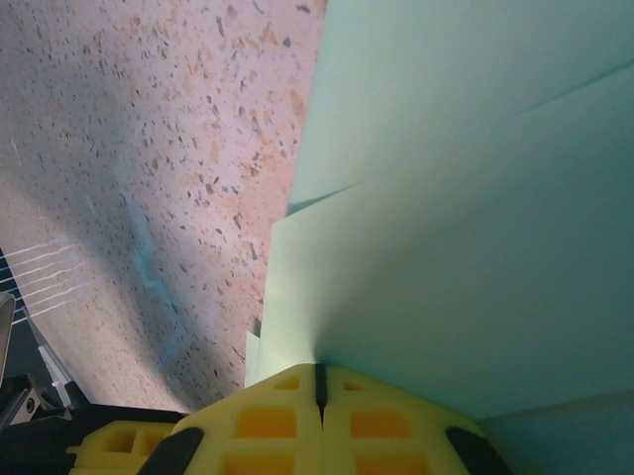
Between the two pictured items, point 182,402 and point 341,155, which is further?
point 182,402

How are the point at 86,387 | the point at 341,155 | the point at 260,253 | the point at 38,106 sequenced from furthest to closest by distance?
the point at 86,387 > the point at 38,106 > the point at 260,253 > the point at 341,155

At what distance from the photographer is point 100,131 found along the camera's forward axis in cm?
13.9

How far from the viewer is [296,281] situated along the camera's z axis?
0.088 meters

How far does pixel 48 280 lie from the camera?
13.57 inches

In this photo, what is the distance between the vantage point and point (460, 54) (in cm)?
4.9

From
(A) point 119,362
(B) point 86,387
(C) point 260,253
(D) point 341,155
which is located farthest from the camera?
(B) point 86,387

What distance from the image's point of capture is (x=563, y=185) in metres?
0.047

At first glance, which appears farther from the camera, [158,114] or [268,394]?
[158,114]

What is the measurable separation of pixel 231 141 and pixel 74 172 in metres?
0.131

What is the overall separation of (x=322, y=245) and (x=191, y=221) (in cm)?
5.3

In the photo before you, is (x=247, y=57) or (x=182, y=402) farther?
(x=182, y=402)

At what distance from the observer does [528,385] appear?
0.196ft

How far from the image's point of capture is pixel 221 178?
0.096m

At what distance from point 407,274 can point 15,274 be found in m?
0.630

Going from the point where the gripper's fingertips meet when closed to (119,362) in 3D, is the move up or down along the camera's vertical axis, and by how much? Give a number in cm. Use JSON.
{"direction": "down", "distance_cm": 4.6}

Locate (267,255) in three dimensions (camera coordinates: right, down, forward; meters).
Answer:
(-0.012, 0.003, 0.094)

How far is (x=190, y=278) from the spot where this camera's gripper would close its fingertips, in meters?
0.061

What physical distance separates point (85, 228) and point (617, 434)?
0.220 meters

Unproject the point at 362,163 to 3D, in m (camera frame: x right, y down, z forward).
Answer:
(0.007, -0.013, 0.066)

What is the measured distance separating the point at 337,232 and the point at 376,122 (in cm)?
2.3

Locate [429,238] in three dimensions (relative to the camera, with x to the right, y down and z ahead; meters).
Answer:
(0.018, 0.000, 0.062)

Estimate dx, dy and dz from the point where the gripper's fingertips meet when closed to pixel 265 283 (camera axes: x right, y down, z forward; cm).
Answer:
(-1.4, -2.4, 0.3)

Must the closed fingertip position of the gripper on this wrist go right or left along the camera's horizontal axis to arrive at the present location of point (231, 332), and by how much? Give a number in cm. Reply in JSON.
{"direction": "left", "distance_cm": 2.9}

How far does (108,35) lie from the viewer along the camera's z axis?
0.110m

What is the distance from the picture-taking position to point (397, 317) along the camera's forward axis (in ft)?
0.235

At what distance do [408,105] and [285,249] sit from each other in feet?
0.139
